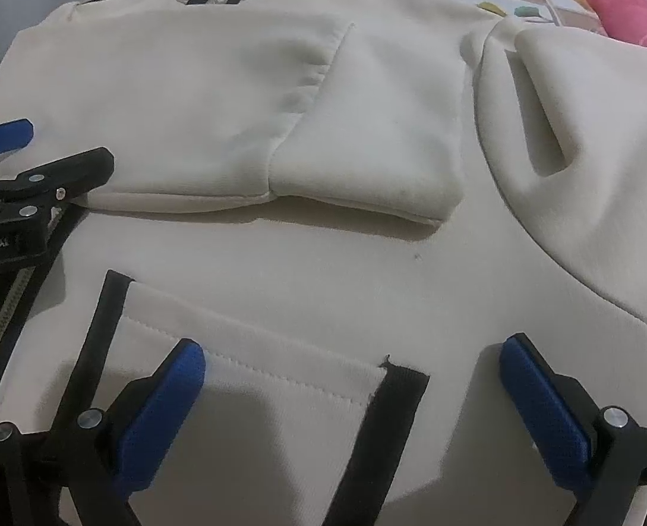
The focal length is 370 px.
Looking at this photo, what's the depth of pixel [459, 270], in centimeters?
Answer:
The camera's distance to pixel [459, 270] comes out to 11.7 centimetres.
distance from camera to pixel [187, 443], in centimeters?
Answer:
Pixel [187, 443] is at a depth of 10.4 centimetres.
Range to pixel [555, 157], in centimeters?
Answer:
The depth at pixel [555, 157] is 12.3 centimetres.
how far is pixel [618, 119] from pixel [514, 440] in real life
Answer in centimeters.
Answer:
As the crow flies, pixel [514, 440] to pixel [618, 119] is 14.5 centimetres.
